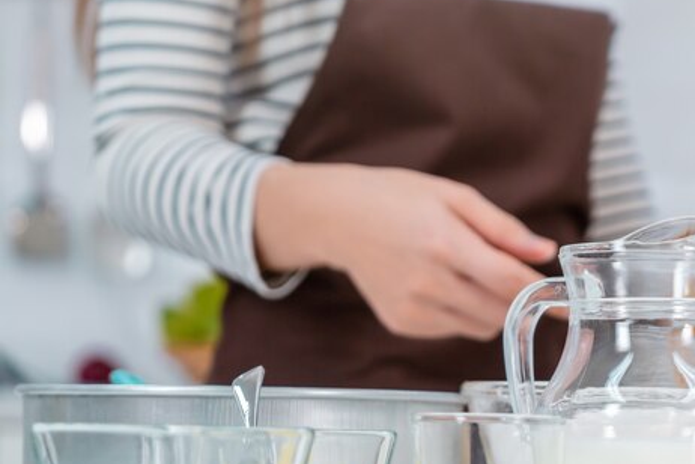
- the brown apron depth estimate: 1.9 m
- distance between the metal spoon at x=251, y=461 and the brown apron at x=440, y=125: 0.9 m
- depth reading for the metal spoon at x=251, y=461: 1.1 m
